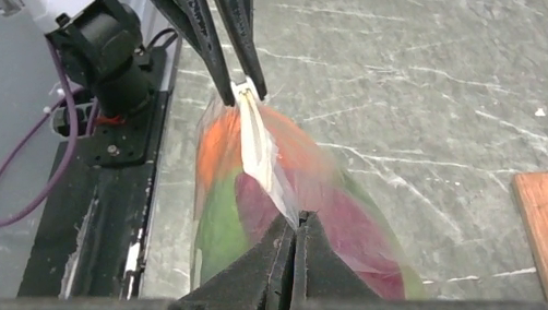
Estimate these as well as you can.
Query: What is the Euclidean distance between point <107, 181> and point <535, 260>?
(A) 454 millimeters
(B) 768 millimeters
Result: A
Query: How far off is point <107, 181> from whoever took this picture?
(A) 556 millimeters
(B) 975 millimeters
(C) 2992 millimeters
(D) 1708 millimeters
Result: A
Query: depth of point <535, 260>
(A) 245 millimeters
(B) 1107 millimeters
(C) 669 millimeters
(D) 405 millimeters
Result: D
Query: how far away is point <26, 19> from the camera in this shot
(A) 794 millimeters
(B) 400 millimeters
Result: A
Query: Point <488, 262> is it farther from camera than point <96, 117>?
(A) Yes
(B) No
Result: B
Query: Which is at less depth: point <66, 276> or point <415, 25>?
(A) point <415, 25>
(B) point <66, 276>
Result: B
